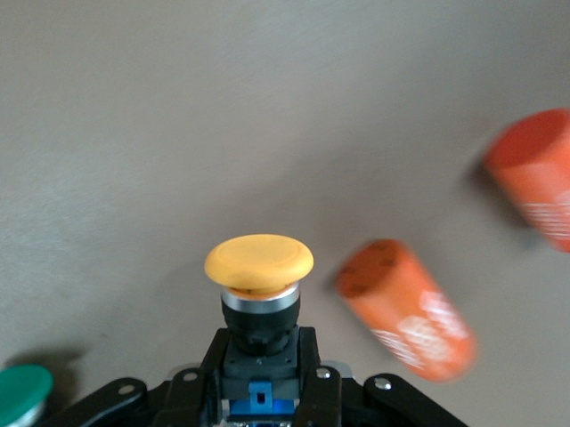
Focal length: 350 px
Prompt: What's the camera's distance to the green button @ x=22, y=391 (centimeters)?
Response: 17.8 centimetres.

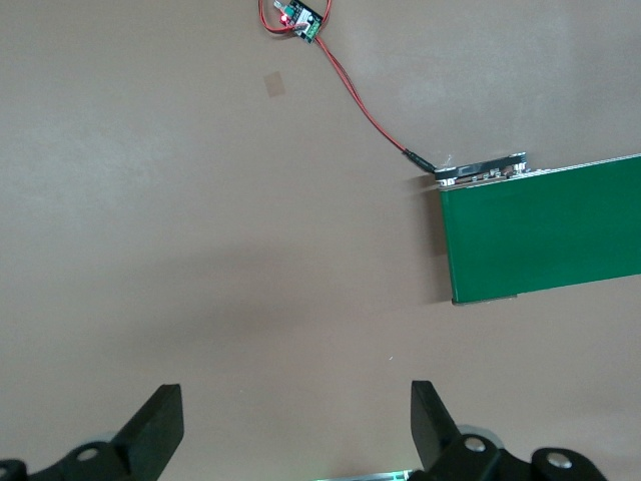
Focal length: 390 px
Prompt: What's the camera's distance to the long dark-green belt @ x=541, y=235 (centimeters)?
Response: 48.2 centimetres.

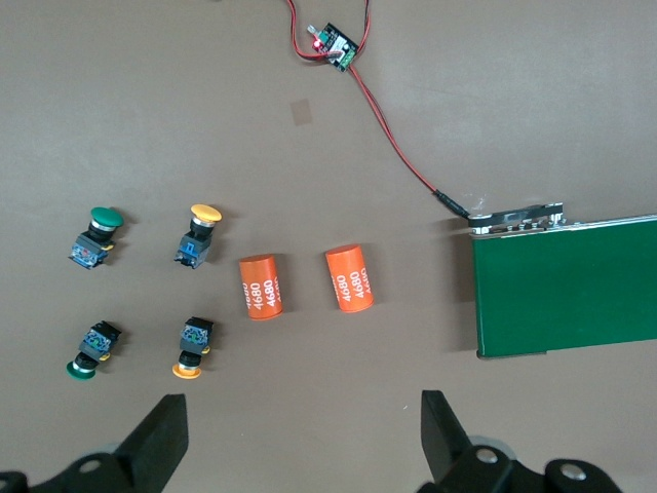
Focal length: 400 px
Prompt: What's the camera's distance to the long dark-green belt @ x=565, y=281 (centimeters)?
Response: 46.7 centimetres.

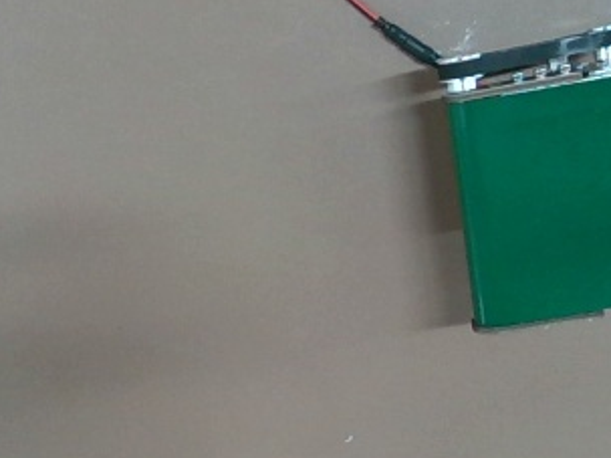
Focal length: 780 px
Prompt: What's the camera's distance to the point at x=394, y=241 (centimeters)?
Response: 58.1 centimetres.

